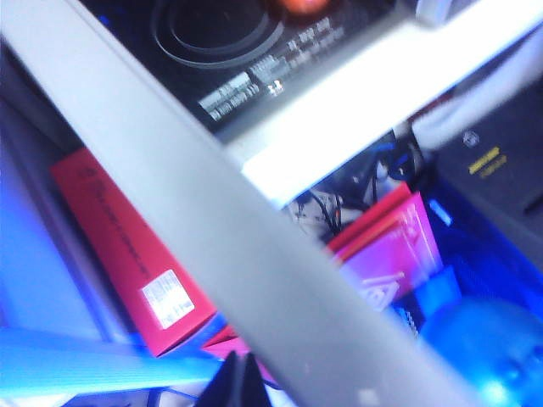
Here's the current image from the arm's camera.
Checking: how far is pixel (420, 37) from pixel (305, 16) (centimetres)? Approximately 12.9 cm
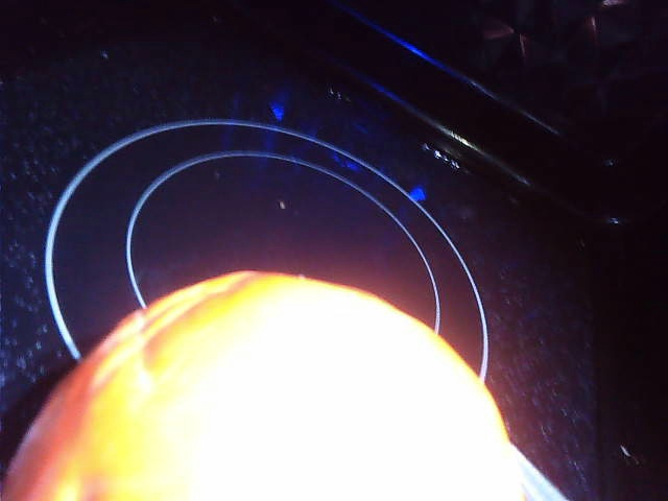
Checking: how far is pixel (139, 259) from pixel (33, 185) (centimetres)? Approximately 3.9 cm
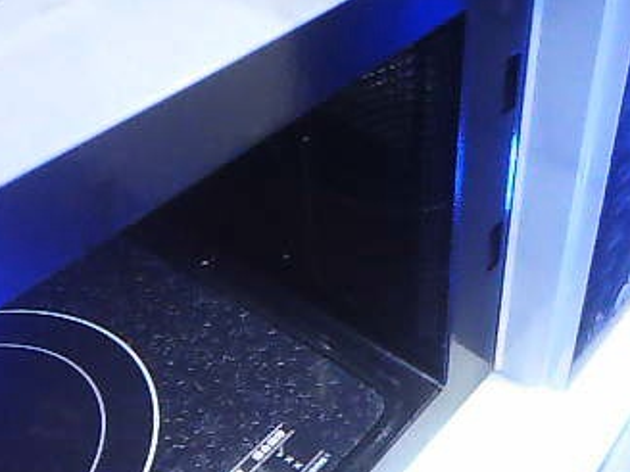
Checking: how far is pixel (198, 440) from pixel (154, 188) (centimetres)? Approximately 20.8 cm
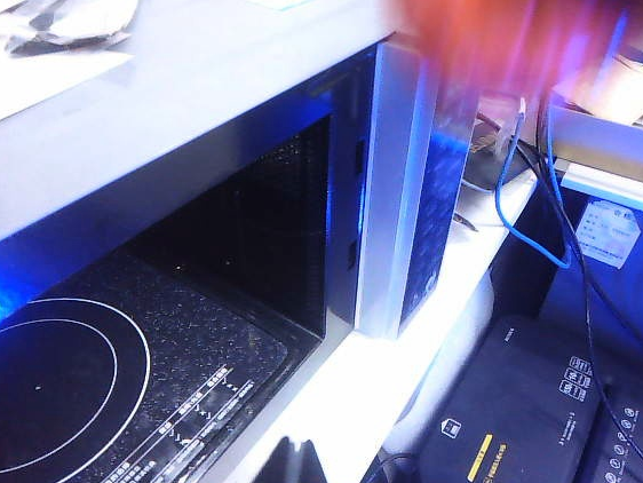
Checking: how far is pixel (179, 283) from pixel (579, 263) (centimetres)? Approximately 51.6 cm
